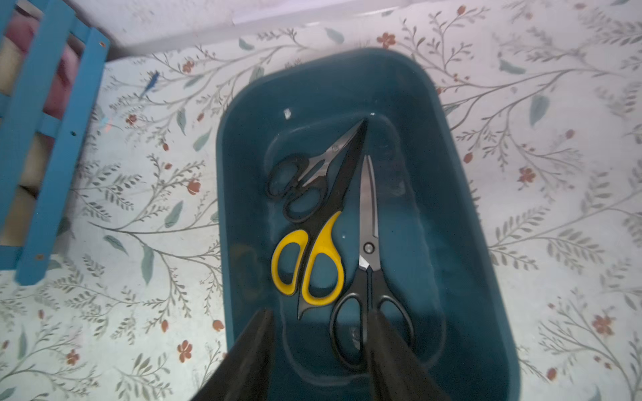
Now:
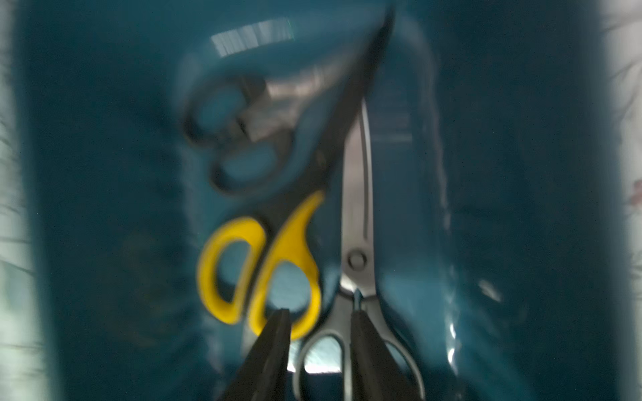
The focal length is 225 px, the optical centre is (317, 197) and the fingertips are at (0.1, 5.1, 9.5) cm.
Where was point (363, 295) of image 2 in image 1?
[373, 270]
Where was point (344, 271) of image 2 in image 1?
[361, 255]
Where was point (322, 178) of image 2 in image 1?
[341, 201]
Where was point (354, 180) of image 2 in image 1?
[365, 200]
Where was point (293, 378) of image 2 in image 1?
[329, 326]
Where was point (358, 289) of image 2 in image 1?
[370, 266]
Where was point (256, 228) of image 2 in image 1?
[302, 234]
